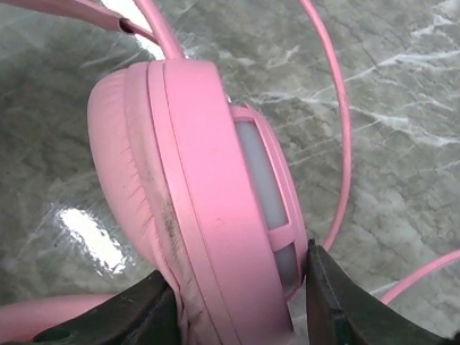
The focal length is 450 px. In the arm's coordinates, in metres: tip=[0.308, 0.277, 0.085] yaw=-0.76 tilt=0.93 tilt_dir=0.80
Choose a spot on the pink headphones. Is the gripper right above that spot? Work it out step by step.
Pink headphones: at (193, 167)
Spot straight below the gripper: (251, 253)
Error right in the image ≈ -0.014 m
Error up in the image ≈ 0.024 m
Image right, in the arm's axes = (cos(yaw), sin(yaw)) = (cos(-0.76), sin(-0.76)) = (0.725, -0.689)
Image up, in the arm's axes = (-sin(yaw), cos(yaw)) = (0.689, 0.725)
Move = error right × image right + error up × image up = -0.014 × (0.725, -0.689) + 0.024 × (0.689, 0.725) = (0.006, 0.027) m
New position = tip + move = (0.308, 0.277) + (0.006, 0.027) = (0.314, 0.304) m
Length of the move = √(0.006² + 0.027²) = 0.028 m
Lined up (within 0.02 m)? 0.028 ≥ 0.02, so no
